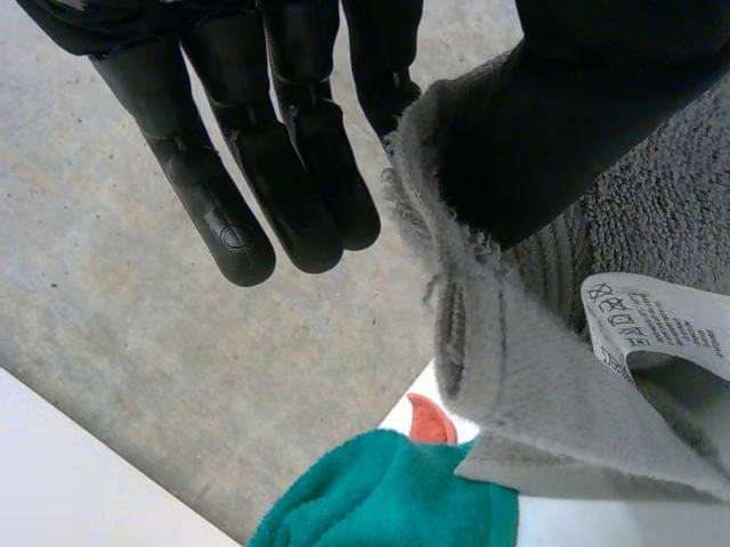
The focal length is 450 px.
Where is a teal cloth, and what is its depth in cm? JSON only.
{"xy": [383, 490], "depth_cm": 27.5}
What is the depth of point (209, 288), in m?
0.616
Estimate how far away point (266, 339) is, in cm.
62.5
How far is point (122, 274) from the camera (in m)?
0.605
